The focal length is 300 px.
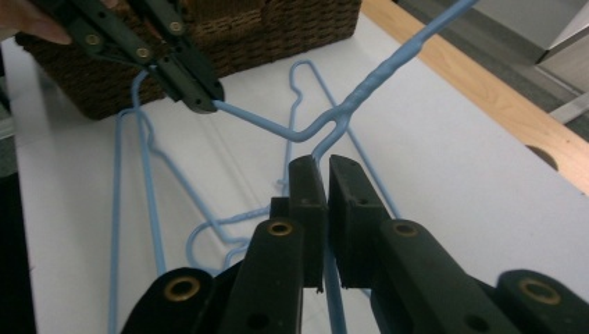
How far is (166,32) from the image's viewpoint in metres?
0.17

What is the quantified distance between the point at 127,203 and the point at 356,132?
253 millimetres

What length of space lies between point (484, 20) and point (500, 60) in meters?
0.23

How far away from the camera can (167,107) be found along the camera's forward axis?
1.184ft

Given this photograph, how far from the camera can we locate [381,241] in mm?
69

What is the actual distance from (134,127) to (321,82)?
232mm

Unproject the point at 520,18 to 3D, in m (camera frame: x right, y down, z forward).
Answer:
(1.048, -0.683, 1.388)

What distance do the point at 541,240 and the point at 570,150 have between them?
6.37 inches

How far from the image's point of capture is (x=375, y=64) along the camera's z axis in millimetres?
415

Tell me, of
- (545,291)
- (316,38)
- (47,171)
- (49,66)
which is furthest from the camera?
(316,38)

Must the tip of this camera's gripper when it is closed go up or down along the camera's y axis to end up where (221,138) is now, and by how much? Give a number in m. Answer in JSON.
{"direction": "up", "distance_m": 0.038}

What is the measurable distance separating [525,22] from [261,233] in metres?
1.82

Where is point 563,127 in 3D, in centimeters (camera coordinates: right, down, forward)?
(35.3, -5.1, 39.2)

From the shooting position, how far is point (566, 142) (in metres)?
0.38

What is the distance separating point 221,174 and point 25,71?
306 mm

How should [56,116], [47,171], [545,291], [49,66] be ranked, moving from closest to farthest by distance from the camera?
1. [545,291]
2. [49,66]
3. [47,171]
4. [56,116]

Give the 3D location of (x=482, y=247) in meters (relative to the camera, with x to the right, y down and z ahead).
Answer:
(0.177, 0.075, 0.281)

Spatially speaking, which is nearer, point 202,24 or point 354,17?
point 202,24

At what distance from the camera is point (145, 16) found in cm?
17.7

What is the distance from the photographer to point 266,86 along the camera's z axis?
0.38 m

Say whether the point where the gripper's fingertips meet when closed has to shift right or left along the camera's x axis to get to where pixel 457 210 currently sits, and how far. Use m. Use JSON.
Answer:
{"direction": "right", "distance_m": 0.155}

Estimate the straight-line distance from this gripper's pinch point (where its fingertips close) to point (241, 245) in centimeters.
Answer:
18.5

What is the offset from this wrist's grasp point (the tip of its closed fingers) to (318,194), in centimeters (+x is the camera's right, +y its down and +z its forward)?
(-0.2, 0.1, -3.1)

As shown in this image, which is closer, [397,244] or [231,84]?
[397,244]

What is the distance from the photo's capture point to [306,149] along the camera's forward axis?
334mm

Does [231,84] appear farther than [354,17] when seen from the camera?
No

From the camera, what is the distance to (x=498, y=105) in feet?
1.35
